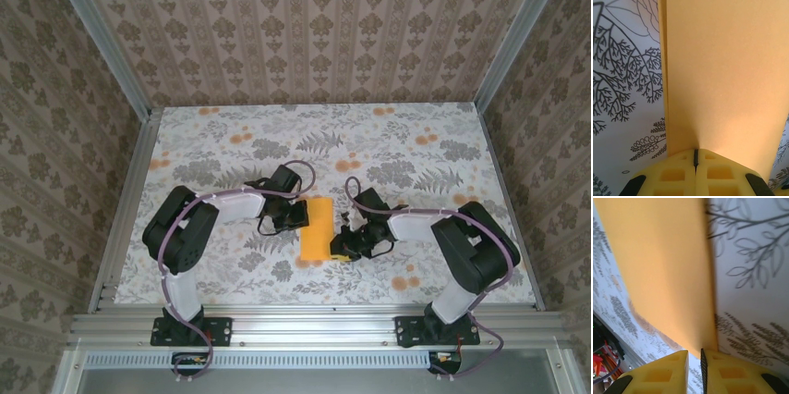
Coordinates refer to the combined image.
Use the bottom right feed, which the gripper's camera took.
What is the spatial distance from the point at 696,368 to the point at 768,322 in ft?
0.26

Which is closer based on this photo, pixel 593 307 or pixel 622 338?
pixel 622 338

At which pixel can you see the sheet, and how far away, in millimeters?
(660,267), 84 millimeters

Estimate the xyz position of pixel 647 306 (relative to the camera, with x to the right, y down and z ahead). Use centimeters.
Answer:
(-3.4, 0.9, 12.6)

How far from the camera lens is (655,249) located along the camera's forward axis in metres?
0.08

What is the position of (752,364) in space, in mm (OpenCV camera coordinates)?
(27, 30, 70)

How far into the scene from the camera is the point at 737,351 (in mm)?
74

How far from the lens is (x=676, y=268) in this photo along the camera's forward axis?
0.07m

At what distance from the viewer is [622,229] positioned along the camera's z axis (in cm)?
9.4

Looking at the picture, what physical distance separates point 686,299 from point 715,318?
1.7 cm

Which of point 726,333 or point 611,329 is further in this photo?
point 611,329

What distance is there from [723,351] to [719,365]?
0.041 ft

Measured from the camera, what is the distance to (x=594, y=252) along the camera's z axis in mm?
157

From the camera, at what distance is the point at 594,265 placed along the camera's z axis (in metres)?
0.18

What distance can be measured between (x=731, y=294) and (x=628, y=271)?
8.6 centimetres

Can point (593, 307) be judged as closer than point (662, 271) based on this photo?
No

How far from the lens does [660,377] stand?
7.0 centimetres

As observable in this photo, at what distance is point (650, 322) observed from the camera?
0.14m
